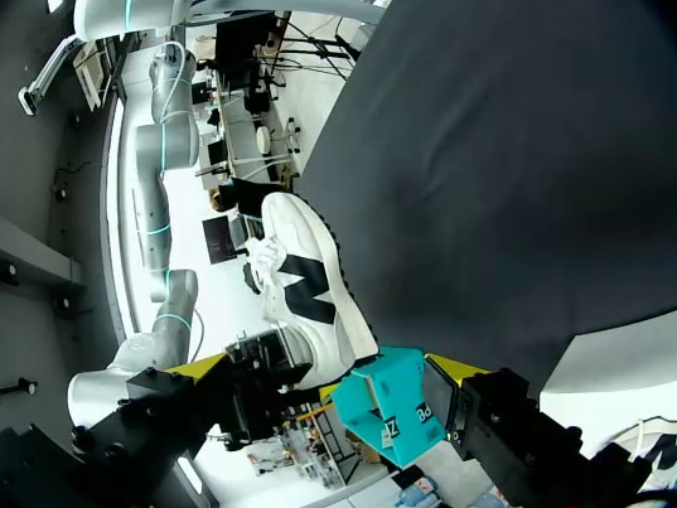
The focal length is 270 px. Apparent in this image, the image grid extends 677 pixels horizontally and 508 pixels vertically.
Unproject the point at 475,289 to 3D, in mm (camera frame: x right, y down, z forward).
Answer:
(244, 61, 425)

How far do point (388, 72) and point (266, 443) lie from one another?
12.571ft

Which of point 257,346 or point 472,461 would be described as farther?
point 257,346

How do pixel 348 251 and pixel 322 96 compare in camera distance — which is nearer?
pixel 348 251

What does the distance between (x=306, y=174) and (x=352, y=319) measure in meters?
0.727

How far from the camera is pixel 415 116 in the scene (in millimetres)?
437

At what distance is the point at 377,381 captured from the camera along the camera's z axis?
0.537 meters

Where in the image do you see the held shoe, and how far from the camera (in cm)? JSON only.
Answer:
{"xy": [305, 285], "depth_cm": 34.4}

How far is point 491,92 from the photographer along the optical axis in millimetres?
289

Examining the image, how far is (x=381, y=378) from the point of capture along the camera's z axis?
0.543m

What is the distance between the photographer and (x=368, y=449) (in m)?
2.753

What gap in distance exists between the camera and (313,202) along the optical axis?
96.5 cm

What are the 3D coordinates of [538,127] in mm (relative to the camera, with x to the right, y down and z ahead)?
(266, -167, 247)

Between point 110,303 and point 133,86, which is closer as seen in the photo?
point 110,303

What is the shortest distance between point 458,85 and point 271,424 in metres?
0.546

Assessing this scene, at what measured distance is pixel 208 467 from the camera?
7.876 ft

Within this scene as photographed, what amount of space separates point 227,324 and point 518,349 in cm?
327.4

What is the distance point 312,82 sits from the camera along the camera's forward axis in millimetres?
2234
